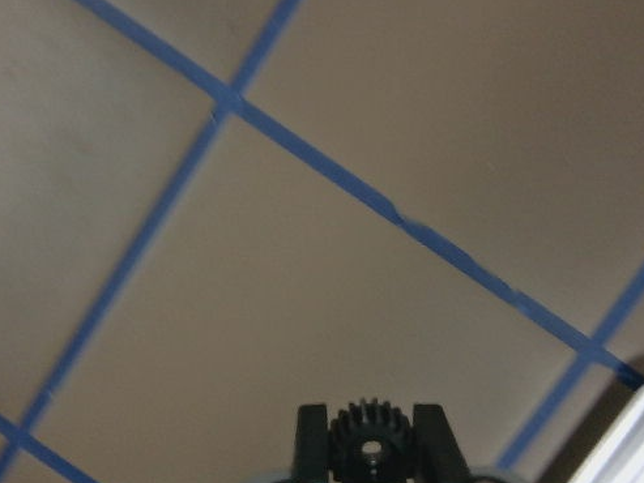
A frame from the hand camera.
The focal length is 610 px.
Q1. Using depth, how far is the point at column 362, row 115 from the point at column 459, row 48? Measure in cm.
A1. ~6.1 cm

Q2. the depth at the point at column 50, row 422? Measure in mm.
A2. ~374 mm

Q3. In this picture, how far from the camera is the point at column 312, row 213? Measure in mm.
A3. ~339 mm

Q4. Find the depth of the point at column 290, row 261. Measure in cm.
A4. ~34.4 cm

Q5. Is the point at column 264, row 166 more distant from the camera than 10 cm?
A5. yes

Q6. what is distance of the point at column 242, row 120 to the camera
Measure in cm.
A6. ~33.5 cm

